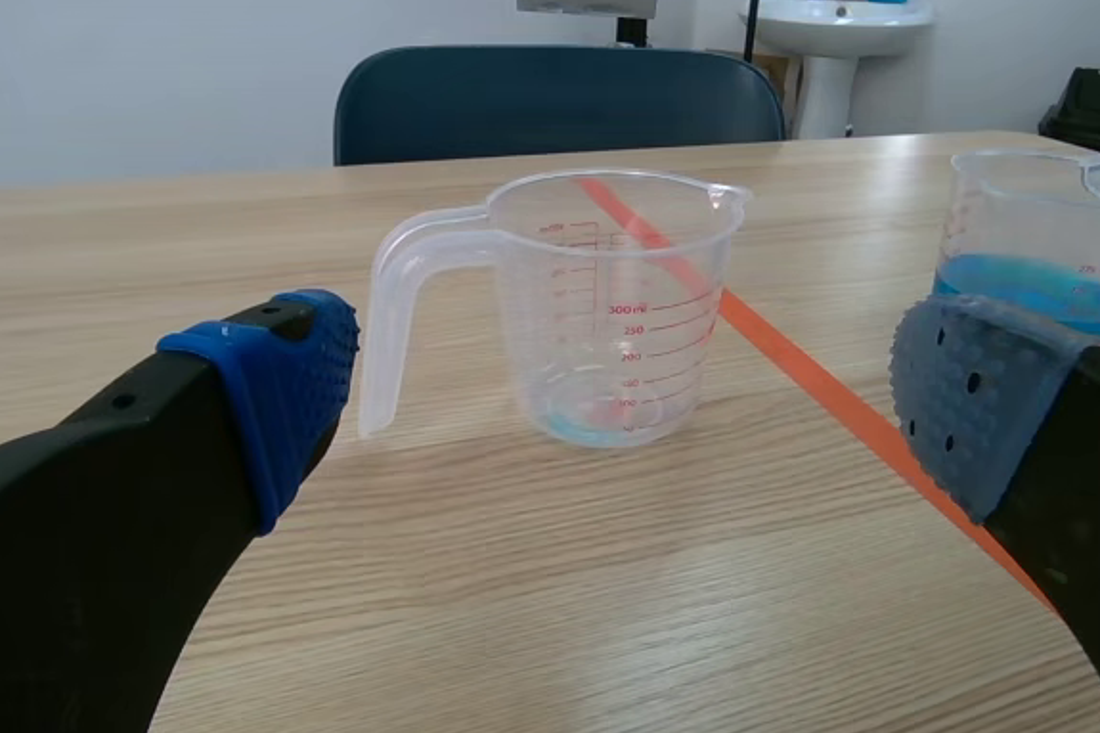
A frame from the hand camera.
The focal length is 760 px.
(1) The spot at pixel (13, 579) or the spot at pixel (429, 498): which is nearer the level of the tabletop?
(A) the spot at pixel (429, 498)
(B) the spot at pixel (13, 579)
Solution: A
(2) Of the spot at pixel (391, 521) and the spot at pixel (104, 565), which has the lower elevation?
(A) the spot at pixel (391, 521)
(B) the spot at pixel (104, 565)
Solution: A
